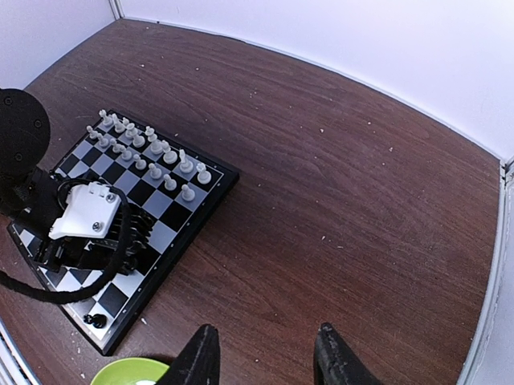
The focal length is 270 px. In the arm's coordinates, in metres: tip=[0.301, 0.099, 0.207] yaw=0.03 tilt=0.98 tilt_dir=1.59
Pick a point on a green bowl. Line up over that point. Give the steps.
Green bowl: at (134, 370)
Where the gripper would land: (263, 341)
Gap right in the image ≈ -0.140 m
Gap up in the image ≈ -0.045 m
Image right, in the arm's axes = (cos(yaw), sin(yaw)) = (cos(0.03), sin(0.03)) = (1.000, 0.030)
Image up, in the arm's axes = (-sin(yaw), cos(yaw)) = (-0.030, 1.000)
Move = gap right × image right + gap up × image up = -0.140 × (1.000, 0.030) + (-0.045) × (-0.030, 1.000) = (-0.139, -0.049) m
Target = tip + move = (0.301, 0.099) + (-0.139, -0.049) = (0.162, 0.050) m
Length of the move = √((-0.139)² + (-0.049)²) = 0.147 m
Lined up to begin with (within 0.02 m)? 0.147 ≥ 0.02, so no
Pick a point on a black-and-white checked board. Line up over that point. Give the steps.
Black-and-white checked board: at (122, 300)
Where the gripper would land: (263, 341)
Gap right in the image ≈ -0.158 m
Gap up in the image ≈ 0.035 m
Image right, in the arm's axes = (cos(yaw), sin(yaw)) = (cos(0.03), sin(0.03)) = (1.000, 0.030)
Image up, in the arm's axes = (-sin(yaw), cos(yaw)) = (-0.030, 1.000)
Move = gap right × image right + gap up × image up = -0.158 × (1.000, 0.030) + 0.035 × (-0.030, 1.000) = (-0.159, 0.030) m
Target = tip + move = (0.301, 0.099) + (-0.159, 0.030) = (0.142, 0.129) m
Length of the move = √((-0.159)² + 0.030²) = 0.162 m
Lined up to begin with (within 0.02 m)? 0.162 ≥ 0.02, so no
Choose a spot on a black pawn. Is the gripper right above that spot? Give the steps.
Black pawn: at (99, 320)
Where the gripper would land: (263, 341)
Gap right in the image ≈ -0.184 m
Gap up in the image ≈ 0.007 m
Image right, in the arm's axes = (cos(yaw), sin(yaw)) = (cos(0.03), sin(0.03)) = (1.000, 0.030)
Image up, in the arm's axes = (-sin(yaw), cos(yaw)) = (-0.030, 1.000)
Move = gap right × image right + gap up × image up = -0.184 × (1.000, 0.030) + 0.007 × (-0.030, 1.000) = (-0.184, 0.001) m
Target = tip + move = (0.301, 0.099) + (-0.184, 0.001) = (0.117, 0.100) m
Length of the move = √((-0.184)² + 0.001²) = 0.184 m
Lined up (within 0.02 m)? 0.184 ≥ 0.02, so no
